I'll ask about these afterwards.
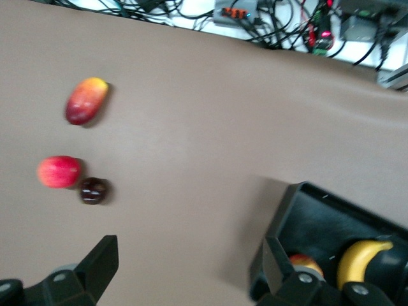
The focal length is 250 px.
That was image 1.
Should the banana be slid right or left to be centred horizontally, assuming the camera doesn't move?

left

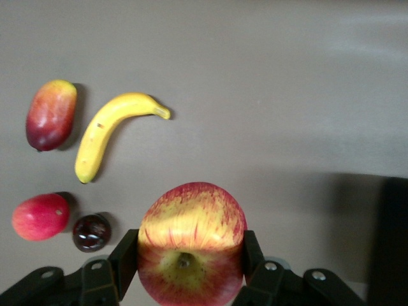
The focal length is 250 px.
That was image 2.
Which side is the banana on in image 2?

left

